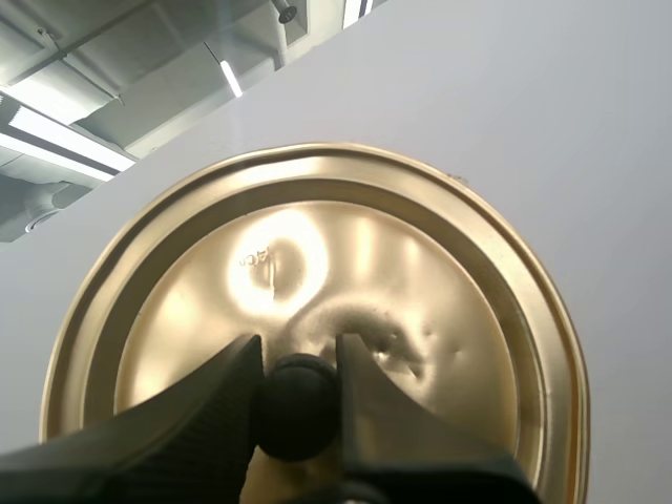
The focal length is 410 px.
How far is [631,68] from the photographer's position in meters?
0.26

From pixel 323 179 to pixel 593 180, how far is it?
0.19 m

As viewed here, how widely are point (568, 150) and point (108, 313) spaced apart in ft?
0.85

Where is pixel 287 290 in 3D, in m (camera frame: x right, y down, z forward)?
(-0.019, 0.013, 0.137)

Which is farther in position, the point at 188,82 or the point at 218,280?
the point at 188,82

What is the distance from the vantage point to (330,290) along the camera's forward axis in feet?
0.45

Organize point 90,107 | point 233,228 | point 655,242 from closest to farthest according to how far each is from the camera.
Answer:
point 233,228, point 655,242, point 90,107

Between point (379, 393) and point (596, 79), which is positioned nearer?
point (379, 393)

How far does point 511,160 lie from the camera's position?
250 mm

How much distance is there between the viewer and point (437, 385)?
0.13 m

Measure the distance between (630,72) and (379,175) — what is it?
0.762 ft

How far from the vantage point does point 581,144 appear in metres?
0.25

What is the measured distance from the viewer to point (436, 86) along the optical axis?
264 mm

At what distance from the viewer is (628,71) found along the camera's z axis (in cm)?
26.2

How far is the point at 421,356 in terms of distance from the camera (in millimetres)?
131

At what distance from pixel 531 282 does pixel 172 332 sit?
0.390 feet

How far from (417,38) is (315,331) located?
22.7cm

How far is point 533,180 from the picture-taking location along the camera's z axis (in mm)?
247

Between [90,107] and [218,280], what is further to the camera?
[90,107]

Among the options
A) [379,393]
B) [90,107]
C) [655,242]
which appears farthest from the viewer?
[90,107]

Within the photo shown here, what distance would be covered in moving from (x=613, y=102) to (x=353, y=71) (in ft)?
0.55

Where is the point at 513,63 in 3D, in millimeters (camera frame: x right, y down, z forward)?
(112, -124, 267)

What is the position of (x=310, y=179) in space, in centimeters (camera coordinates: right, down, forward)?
(-1.1, -2.5, 14.0)
